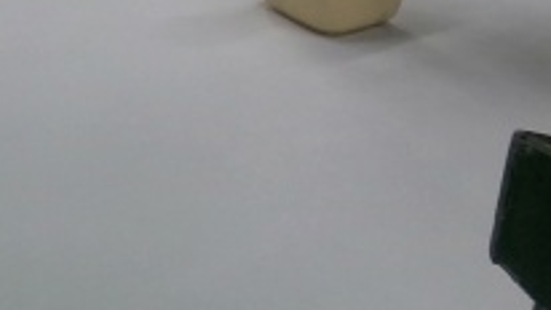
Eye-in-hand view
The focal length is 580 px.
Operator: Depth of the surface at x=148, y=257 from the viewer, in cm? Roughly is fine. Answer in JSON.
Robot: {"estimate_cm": 21}
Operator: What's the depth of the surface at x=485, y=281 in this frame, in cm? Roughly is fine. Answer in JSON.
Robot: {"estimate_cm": 24}
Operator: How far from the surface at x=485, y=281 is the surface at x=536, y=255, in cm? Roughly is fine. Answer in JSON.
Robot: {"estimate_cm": 16}
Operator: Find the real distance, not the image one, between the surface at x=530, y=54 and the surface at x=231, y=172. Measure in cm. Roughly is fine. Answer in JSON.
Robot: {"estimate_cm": 27}
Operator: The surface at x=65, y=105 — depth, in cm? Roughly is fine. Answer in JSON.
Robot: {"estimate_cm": 28}
